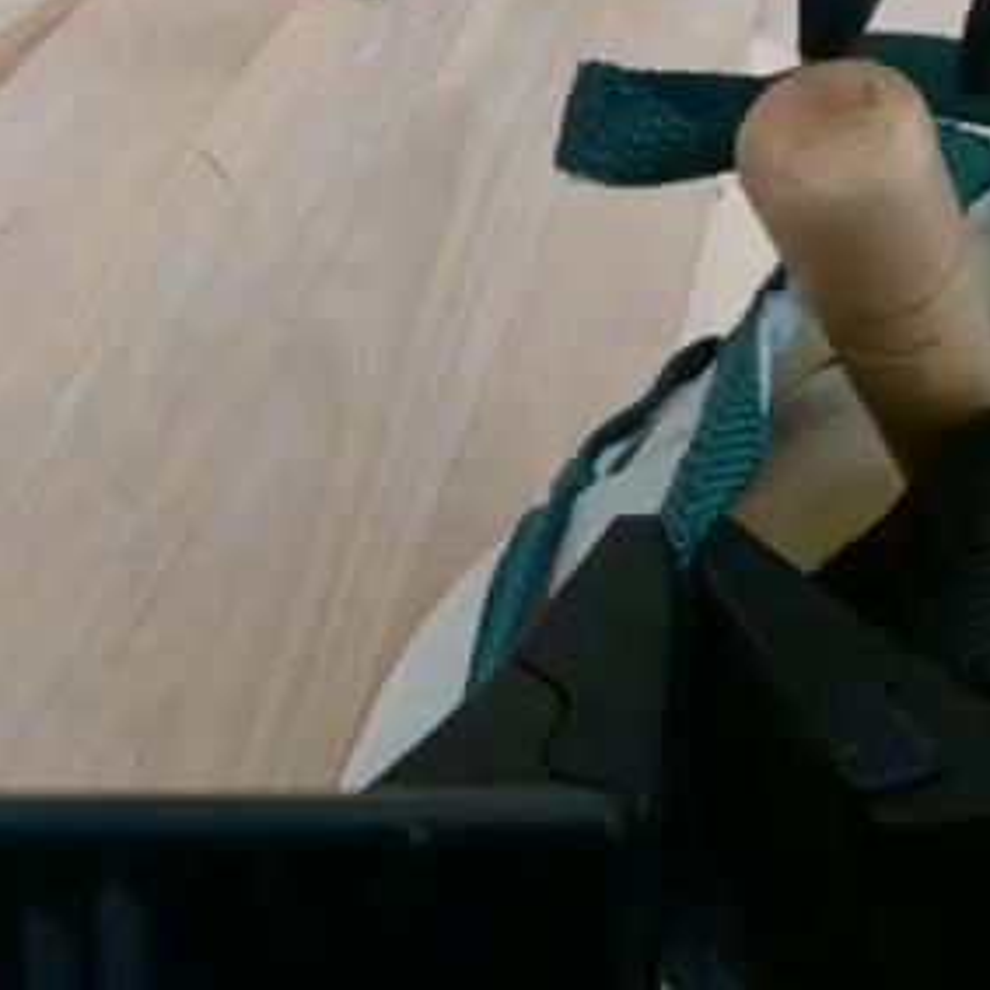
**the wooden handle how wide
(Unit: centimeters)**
Approximately 1.6 cm.

